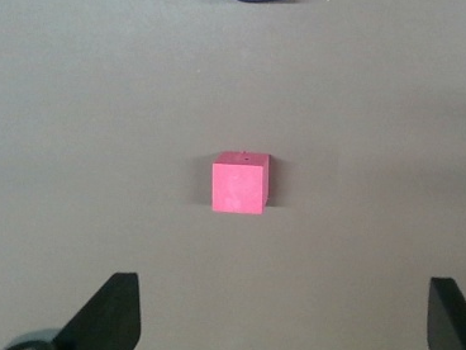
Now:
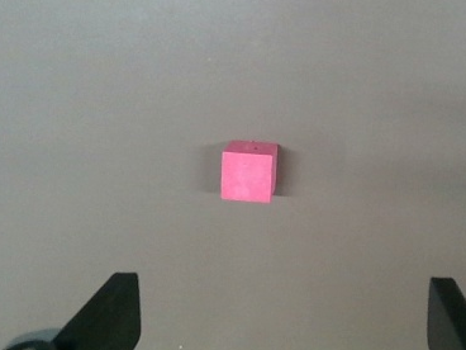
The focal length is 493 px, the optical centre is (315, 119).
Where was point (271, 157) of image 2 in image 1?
[262, 168]
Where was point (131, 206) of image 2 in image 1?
[123, 220]
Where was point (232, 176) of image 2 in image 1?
[223, 188]
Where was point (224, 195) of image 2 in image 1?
[216, 207]
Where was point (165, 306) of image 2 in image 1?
[159, 320]
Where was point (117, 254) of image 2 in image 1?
[112, 264]
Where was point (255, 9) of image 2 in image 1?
[243, 19]
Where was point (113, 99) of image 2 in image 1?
[103, 113]
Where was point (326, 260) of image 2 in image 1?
[321, 271]
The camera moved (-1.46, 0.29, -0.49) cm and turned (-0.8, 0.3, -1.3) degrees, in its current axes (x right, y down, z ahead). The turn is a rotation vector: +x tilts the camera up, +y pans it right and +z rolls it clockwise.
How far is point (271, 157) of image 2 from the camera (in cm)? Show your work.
Same point in image 1: (262, 168)
Lens distortion: small
Corrected for the turn = (262, 168) rotated by (0.8, -0.3, 1.3) degrees = (258, 160)
Parallax in x = 258 − 271 = -13 px
Pixels from centre = 258 − 315 = -57 px
Depth = (focal length × move right − pixels from centre × move ahead) ÷ parallax = (493 × (-1.46) − (-57) × (-0.49)) ÷ (-13) = (-719.78 − 27.93) ÷ (-13) = -747.71 ÷ (-13) = 57.5 cm
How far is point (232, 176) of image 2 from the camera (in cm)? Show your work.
Same point in image 1: (223, 188)
Lens distortion: small
Corrected for the turn = (223, 188) rotated by (0.8, -0.3, 1.3) degrees = (219, 179)
Parallax in x = 219 − 232 = -13 px
Pixels from centre = 219 − 315 = -96 px
Depth = (focal length × move right − pixels from centre × move ahead) ÷ parallax = (493 × (-1.46) − (-96) × (-0.49)) ÷ (-13) = (-719.78 − 47.04) ÷ (-13) = -766.82 ÷ (-13) = 59.0 cm
